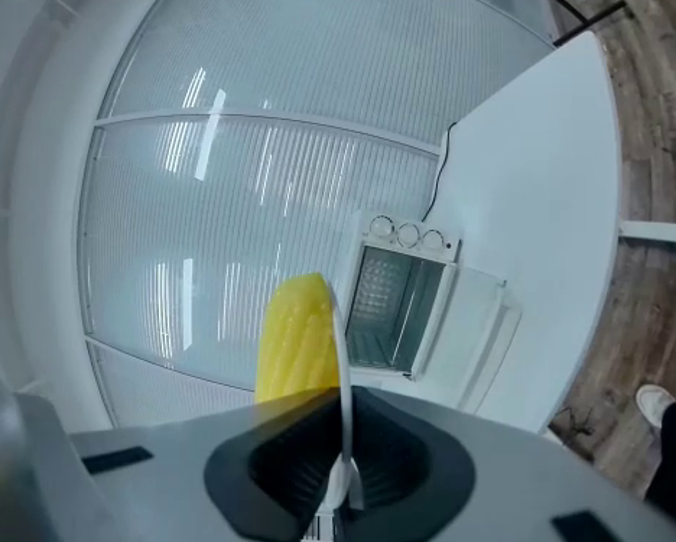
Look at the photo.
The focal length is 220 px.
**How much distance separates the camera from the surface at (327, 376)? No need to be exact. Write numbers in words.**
One hundred five millimetres

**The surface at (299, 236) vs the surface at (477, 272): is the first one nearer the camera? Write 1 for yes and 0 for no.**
0

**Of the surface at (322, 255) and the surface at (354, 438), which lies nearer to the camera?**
The surface at (354, 438)

